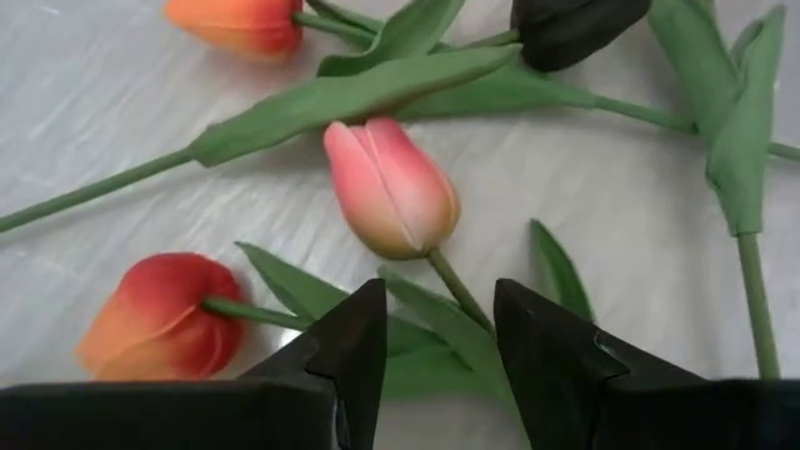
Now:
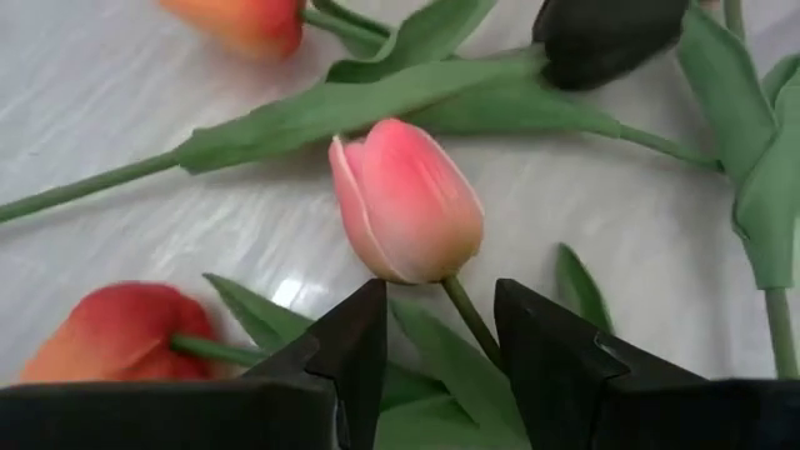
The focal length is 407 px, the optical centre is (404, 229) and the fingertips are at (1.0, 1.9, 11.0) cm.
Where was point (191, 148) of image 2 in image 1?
[205, 142]
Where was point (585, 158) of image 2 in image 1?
[562, 128]
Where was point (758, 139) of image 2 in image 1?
[725, 97]
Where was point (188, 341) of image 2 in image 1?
[220, 304]
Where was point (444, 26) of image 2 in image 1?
[423, 23]
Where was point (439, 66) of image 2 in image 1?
[423, 59]
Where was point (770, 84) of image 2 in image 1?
[738, 46]
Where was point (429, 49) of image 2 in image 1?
[412, 43]
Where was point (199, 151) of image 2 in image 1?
[212, 145]
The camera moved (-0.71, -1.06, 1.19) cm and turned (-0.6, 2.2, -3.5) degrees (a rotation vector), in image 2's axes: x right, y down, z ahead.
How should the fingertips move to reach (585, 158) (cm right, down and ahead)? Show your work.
In image 1: (562, 128)
Lens distortion: small
With the camera's turn undone = (562, 128) rotated by (0.6, -2.2, 3.5) degrees = (551, 134)
Disparity in x = 551 - 585 = -34 px
Pixels from centre = 551 - 404 = 147 px
Depth = (focal length × move right - pixels from centre × move ahead) / disparity = (407 × (-0.71) - 147 × 1.19) / (-34) = (-288.97 - 174.93) / (-34) = -463.9 / (-34) = 13.6 cm
Right of the camera = (x - centre x) × depth / focal length = (585 - 404) × 13.6 / 407 = 6.0 cm
Down from the camera = (y - centre y) × depth / focal length = (158 - 229) × 13.6 / 407 = -2.4 cm
Offset = (right, down, depth) - fingertips = (6.0, -2.4, 13.6) - (1.0, 1.9, 11.0) = (5.0, -4.3, 2.6) cm
Between the fingers? no
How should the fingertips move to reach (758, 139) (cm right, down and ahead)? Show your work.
In image 1: (725, 97)
Lens distortion: small
With the camera's turn undone = (725, 97) rotated by (0.6, -2.2, 3.5) degrees = (709, 115)
Disparity in x = 709 - 758 = -49 px
Pixels from centre = 709 - 404 = 305 px
Depth = (focal length × move right - pixels from centre × move ahead) / disparity = (407 × (-0.71) - 305 × 1.19) / (-49) = (-288.97 - 362.95) / (-49) = -651.92 / (-49) = 13.3 cm
Right of the camera ≈ 11.8 cm
Down from the camera ≈ -3.0 cm
Offset = (right, down, depth) - fingertips = (11.8, -3.0, 13.3) - (1.0, 1.9, 11.0) = (10.8, -4.9, 2.3) cm
Between the fingers? no
